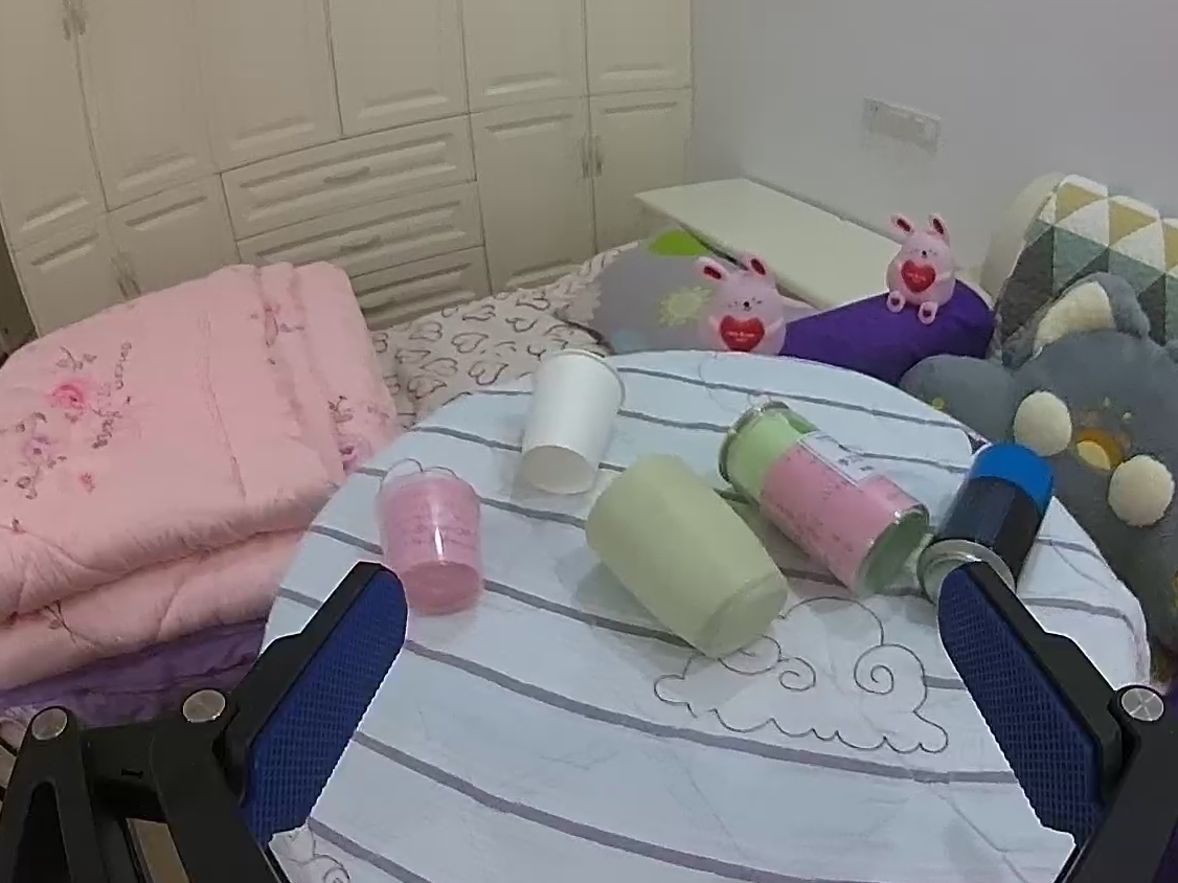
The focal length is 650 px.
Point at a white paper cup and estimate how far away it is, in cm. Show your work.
Location: (568, 420)
Edge pixels: (547, 493), (589, 352)
Apparent size = sqrt((589 - 547)**2 + (493 - 352)**2) = 147 px
Physical size ~ 10.7 cm
Distance = focal length * physical size / apparent size = 650 * 10.7 / 147 = 47.3 cm
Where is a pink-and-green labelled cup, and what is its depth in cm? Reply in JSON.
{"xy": [823, 504], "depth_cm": 36.4}
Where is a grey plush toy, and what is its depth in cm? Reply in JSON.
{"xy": [1132, 468], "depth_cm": 68.0}
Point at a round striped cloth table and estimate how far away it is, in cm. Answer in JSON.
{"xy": [682, 822], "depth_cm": 25.1}
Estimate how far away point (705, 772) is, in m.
0.28
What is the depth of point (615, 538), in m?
0.33
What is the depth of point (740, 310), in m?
0.80
